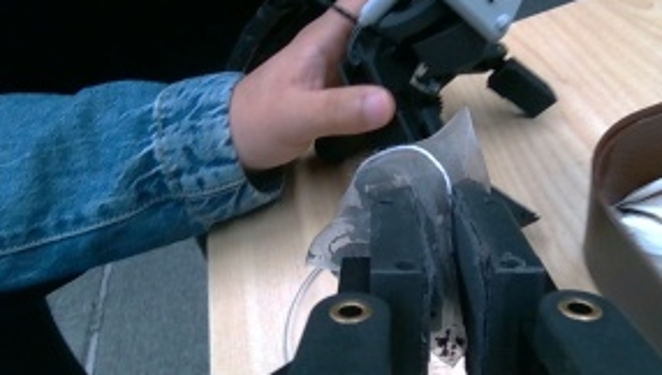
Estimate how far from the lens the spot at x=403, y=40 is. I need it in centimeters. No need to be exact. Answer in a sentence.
The depth of the spot at x=403, y=40 is 23 centimeters.

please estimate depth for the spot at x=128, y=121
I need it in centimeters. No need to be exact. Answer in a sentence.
The distance from the camera to the spot at x=128, y=121 comes out to 29 centimeters.

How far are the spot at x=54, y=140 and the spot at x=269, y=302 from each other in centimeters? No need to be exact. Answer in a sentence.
distance from the spot at x=54, y=140 to the spot at x=269, y=302 is roughly 15 centimeters

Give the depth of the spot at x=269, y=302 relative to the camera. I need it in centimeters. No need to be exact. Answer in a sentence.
The spot at x=269, y=302 appears at a camera distance of 29 centimeters.

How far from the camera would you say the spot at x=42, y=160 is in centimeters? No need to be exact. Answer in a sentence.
Relative to the camera, the spot at x=42, y=160 sits at a depth of 29 centimeters.

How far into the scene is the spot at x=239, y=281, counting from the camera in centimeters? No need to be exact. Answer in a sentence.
The distance from the camera to the spot at x=239, y=281 is 30 centimeters.

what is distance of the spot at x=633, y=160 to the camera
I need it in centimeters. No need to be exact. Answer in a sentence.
The z-distance from the camera to the spot at x=633, y=160 is 21 centimeters.

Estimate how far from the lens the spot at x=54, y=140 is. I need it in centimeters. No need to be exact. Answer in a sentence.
The spot at x=54, y=140 has a depth from the camera of 29 centimeters.

